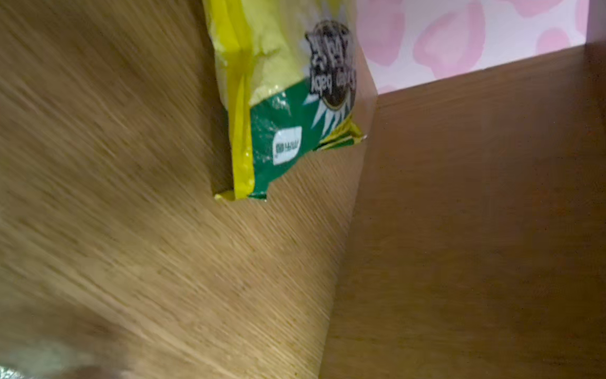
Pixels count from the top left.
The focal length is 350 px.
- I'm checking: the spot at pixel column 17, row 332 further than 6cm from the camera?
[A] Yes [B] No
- A
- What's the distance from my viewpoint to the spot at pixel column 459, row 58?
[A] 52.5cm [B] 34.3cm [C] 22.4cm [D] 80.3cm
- B
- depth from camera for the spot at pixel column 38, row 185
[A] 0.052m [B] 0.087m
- B
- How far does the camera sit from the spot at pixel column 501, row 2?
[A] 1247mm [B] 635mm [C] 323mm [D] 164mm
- C
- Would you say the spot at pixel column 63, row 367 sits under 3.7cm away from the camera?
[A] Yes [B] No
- B
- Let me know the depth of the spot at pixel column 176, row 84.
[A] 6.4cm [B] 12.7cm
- B
